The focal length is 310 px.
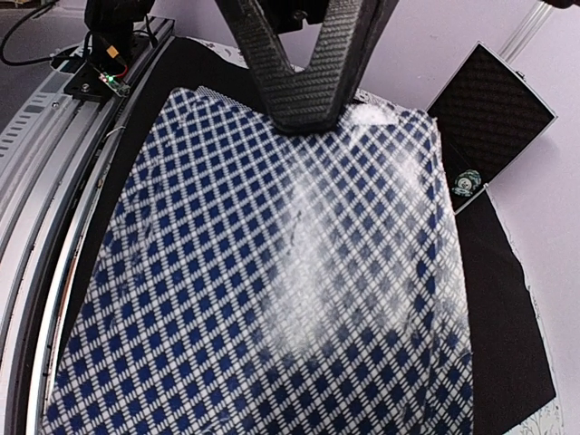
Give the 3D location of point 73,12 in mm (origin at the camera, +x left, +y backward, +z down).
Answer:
(439, -418, -410)

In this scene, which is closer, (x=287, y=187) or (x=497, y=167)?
(x=287, y=187)

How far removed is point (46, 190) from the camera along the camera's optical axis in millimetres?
242

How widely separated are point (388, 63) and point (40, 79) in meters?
0.683

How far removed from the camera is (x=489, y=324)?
14.44 inches

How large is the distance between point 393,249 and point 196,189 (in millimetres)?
42

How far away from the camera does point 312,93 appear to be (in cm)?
7.0

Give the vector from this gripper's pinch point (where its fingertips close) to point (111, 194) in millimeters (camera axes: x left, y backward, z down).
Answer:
(164, -152, -71)

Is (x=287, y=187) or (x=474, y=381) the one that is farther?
(x=474, y=381)

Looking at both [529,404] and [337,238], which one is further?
[529,404]

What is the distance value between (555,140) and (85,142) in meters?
0.800

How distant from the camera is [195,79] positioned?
15.81 inches

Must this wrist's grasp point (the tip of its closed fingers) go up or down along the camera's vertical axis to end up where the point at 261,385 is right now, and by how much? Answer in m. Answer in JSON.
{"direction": "up", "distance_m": 0.025}

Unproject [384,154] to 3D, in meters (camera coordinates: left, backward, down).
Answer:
(-0.022, -0.069, -0.014)

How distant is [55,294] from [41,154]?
159 mm

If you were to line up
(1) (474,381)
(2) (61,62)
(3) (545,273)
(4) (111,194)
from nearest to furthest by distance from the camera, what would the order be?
(4) (111,194) → (1) (474,381) → (2) (61,62) → (3) (545,273)

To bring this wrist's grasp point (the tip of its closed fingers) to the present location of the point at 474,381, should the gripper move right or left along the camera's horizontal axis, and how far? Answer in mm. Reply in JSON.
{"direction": "right", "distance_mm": 229}

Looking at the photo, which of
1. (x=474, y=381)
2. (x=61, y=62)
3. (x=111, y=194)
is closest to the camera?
(x=111, y=194)

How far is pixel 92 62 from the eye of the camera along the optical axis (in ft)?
1.107

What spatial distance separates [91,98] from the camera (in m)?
0.322

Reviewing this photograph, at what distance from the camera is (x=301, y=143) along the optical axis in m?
0.073

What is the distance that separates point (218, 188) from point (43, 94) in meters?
0.423

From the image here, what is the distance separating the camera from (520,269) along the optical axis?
1.575 ft

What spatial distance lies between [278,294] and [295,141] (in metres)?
0.038

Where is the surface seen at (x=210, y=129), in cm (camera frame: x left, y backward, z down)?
(1.9, -6.9, -2.0)

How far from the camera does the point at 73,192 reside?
10.48 inches

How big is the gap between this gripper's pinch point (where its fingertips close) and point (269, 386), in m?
0.055
